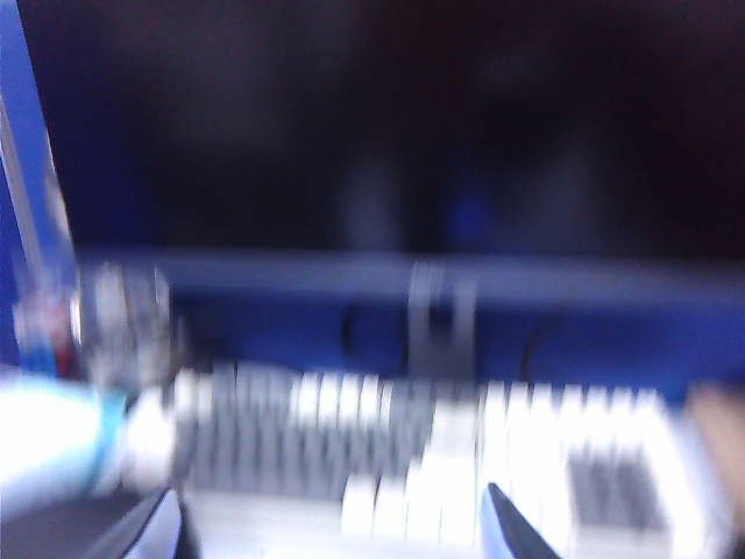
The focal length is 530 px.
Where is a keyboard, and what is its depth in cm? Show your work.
Location: (311, 465)
Edge pixels: (172, 460), (683, 462)
Apparent size = sqrt((683 - 172)^2 + (462 - 460)^2) = 511 px
Physical size ≈ 38.6 cm
Depth = focal length * physical size / apparent size = 530 * 38.6 / 511 = 40.0 cm
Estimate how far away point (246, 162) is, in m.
0.40
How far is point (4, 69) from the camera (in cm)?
58.5
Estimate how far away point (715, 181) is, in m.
0.33
